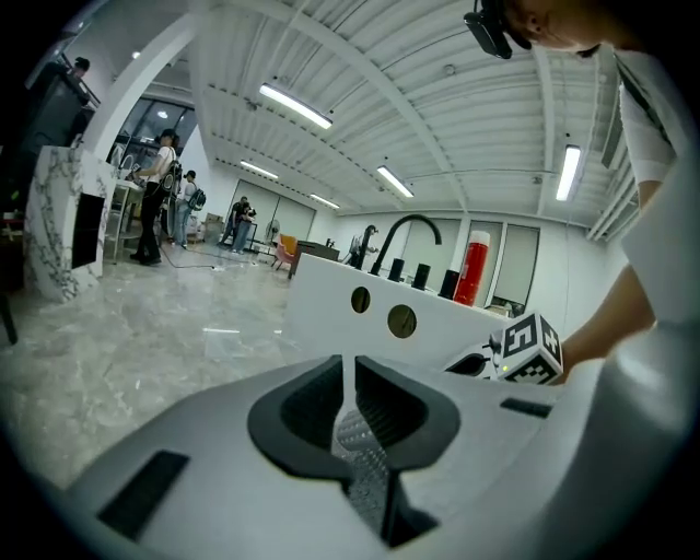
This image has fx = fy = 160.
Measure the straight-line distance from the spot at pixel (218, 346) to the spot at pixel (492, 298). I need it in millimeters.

4555mm

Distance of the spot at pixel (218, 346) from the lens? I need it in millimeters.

671mm

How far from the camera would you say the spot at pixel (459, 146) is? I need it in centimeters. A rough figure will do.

190cm

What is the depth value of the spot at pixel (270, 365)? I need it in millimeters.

702mm

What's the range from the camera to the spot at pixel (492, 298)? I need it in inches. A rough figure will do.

118in

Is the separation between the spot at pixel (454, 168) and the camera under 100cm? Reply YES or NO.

NO

